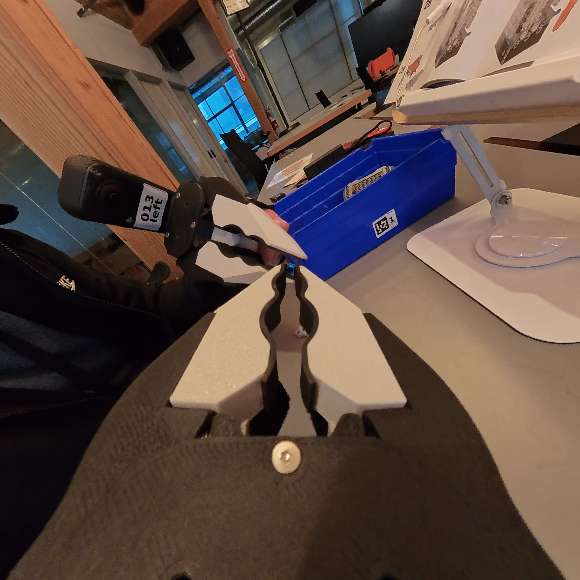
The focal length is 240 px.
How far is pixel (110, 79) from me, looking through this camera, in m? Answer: 3.237
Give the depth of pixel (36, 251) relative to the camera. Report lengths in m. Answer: 0.313
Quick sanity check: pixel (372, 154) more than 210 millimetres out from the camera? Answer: yep
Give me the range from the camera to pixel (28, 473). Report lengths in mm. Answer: 197
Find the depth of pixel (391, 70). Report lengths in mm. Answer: 3872
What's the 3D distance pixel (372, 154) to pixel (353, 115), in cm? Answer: 131.6
